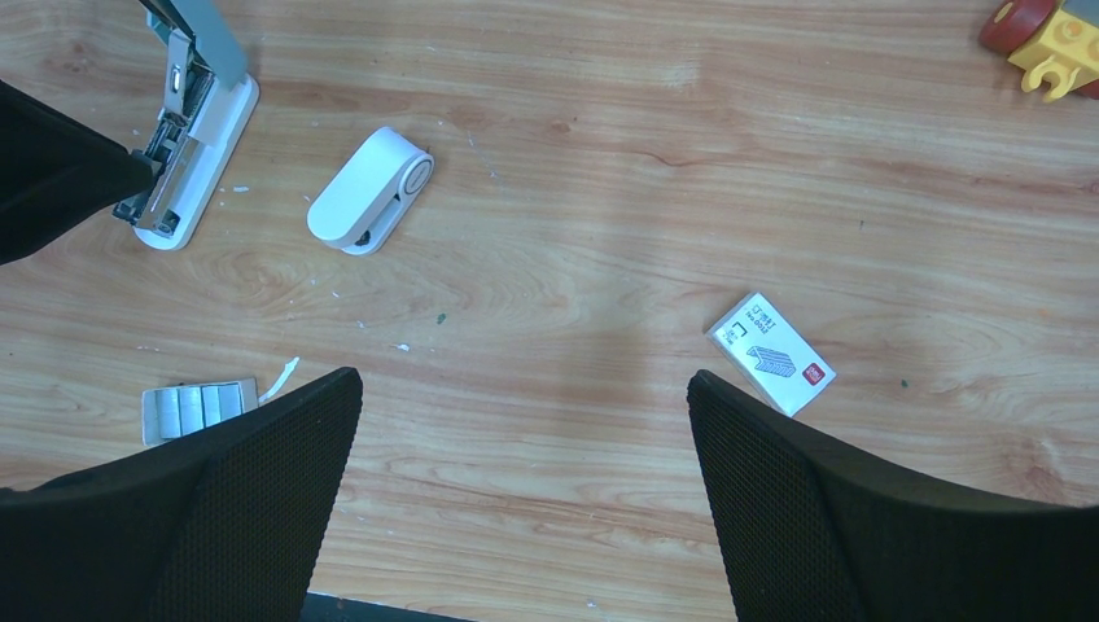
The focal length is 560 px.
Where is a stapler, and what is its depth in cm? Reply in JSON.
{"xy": [211, 90], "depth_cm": 27.3}
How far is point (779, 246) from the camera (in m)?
0.280
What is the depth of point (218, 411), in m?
0.293
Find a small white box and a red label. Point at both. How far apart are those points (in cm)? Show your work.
Small white box: pixel (753, 333), depth ≈ 26.3 cm
Red label: pixel (814, 375), depth ≈ 26.1 cm
Gap in the image plane ≈ 3.4 cm
Depth gap = 26.3 - 26.1 = 0.2 cm
Straight-line distance = √(gap in the image plane² + depth gap²) = √(3.4² + 0.2²) = 3.4 cm
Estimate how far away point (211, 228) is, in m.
0.303
